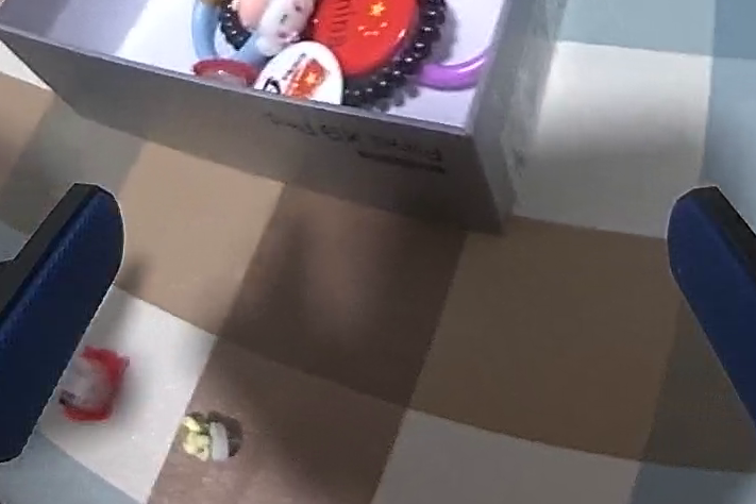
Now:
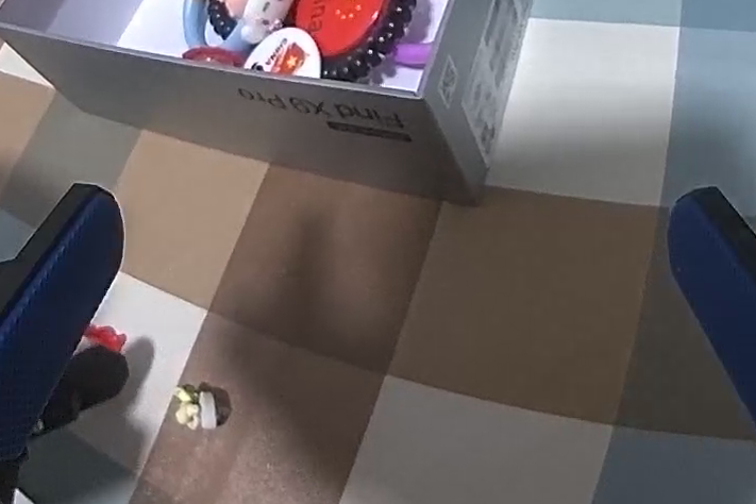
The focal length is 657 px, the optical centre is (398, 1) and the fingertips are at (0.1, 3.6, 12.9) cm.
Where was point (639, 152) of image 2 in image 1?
[669, 184]
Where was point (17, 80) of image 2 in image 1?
[13, 80]
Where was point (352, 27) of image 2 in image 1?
[376, 44]
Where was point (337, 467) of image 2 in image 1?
[355, 500]
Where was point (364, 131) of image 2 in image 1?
[395, 160]
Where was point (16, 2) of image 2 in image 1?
[15, 3]
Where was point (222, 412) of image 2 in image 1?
[234, 444]
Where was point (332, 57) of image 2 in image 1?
[354, 76]
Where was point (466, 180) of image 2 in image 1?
[496, 210]
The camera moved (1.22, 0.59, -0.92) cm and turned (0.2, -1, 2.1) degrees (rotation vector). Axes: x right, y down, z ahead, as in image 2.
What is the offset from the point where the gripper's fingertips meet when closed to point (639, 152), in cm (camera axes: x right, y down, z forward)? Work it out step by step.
Same point in image 1: (669, 184)
Lens distortion: too large to triangulate
Depth by eye ~ 17.8 cm
Right of the camera ~ 7.0 cm
Down from the camera ~ 4.4 cm
From the fingertips = (right, down, depth) - fingertips = (7.0, 4.4, 17.8) - (0.1, 3.6, 12.9) = (6.9, 0.8, 4.9) cm
If I closed now, would that point be between the fingertips? no
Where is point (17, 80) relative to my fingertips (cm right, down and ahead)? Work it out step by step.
Same point in image 1: (13, 80)
Lens distortion: too large to triangulate
Depth by eye ~ 28.1 cm
Right of the camera ~ -18.7 cm
Down from the camera ~ 3.9 cm
From the fingertips = (right, down, depth) - fingertips = (-18.7, 3.9, 28.1) - (0.1, 3.6, 12.9) = (-18.8, 0.3, 15.2) cm
If I closed now, would that point be between the fingertips? no
